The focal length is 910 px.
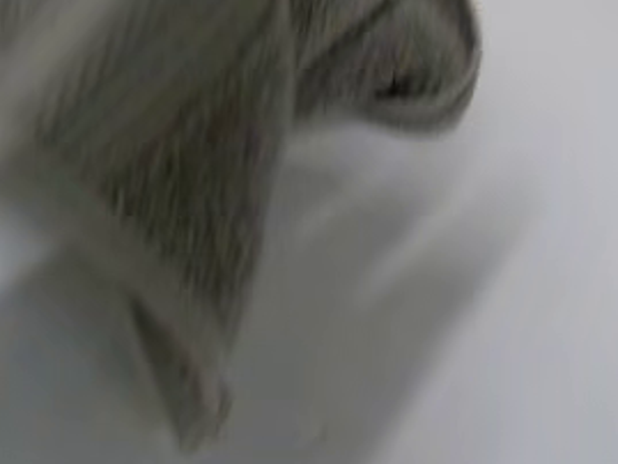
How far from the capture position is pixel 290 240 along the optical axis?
238 millimetres

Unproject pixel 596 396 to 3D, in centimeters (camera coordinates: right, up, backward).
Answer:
(7.9, -4.5, -25.1)

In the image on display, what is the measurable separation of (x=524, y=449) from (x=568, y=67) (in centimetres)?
17.4

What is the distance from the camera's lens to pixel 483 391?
0.772 feet

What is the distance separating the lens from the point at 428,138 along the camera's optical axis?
282 millimetres

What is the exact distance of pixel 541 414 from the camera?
239 millimetres

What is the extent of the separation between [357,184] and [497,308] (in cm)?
5.3

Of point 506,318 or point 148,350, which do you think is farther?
point 506,318

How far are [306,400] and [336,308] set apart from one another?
0.028m

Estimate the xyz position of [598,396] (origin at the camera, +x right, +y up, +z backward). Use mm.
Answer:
(80, -45, -252)

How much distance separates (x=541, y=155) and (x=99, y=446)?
0.185 metres

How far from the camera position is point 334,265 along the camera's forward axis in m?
0.239

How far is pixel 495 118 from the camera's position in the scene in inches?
12.11

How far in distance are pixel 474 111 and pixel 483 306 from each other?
0.267ft

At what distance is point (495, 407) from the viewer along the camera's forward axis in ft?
0.766

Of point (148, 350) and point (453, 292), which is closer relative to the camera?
point (148, 350)

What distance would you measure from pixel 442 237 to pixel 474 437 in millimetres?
61

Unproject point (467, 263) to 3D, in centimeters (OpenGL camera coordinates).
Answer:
(4.6, -0.9, -26.1)

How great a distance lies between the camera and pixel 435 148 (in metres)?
0.285

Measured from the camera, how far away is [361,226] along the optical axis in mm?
252
